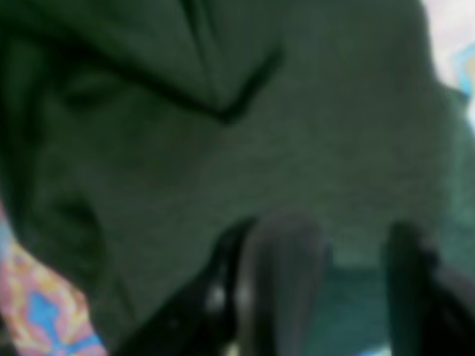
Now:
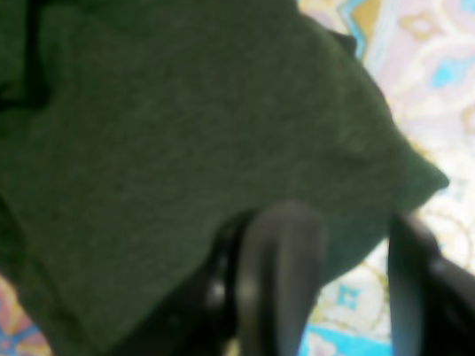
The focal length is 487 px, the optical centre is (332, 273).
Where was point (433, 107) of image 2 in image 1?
out of view
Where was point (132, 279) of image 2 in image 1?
hidden
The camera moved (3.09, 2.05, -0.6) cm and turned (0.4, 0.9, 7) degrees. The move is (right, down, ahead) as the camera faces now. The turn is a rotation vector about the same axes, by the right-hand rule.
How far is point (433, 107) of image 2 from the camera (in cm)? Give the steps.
Match in image 1: out of view, so can't triangulate
Depth by eye ≈ 20.0 cm
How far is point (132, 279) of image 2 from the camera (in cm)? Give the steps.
Match in image 1: hidden, so can't triangulate
Depth by eye ≈ 19.3 cm
